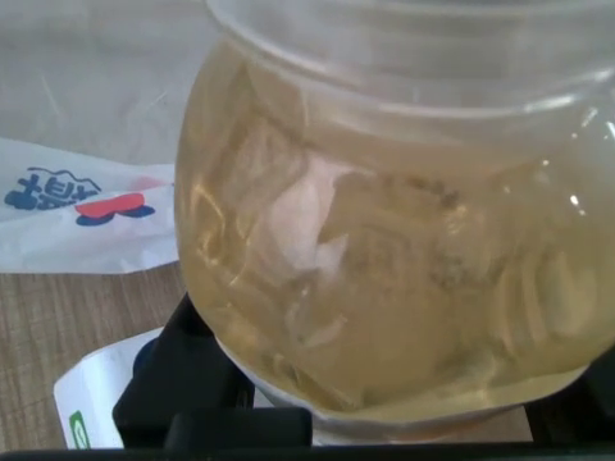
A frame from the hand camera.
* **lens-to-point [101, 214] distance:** 170 millimetres
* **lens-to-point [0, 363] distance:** 188 millimetres
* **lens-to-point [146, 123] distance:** 260 millimetres
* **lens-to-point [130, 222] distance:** 174 millimetres
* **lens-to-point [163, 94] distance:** 273 millimetres
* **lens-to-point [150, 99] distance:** 268 millimetres
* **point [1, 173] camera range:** 207 millimetres
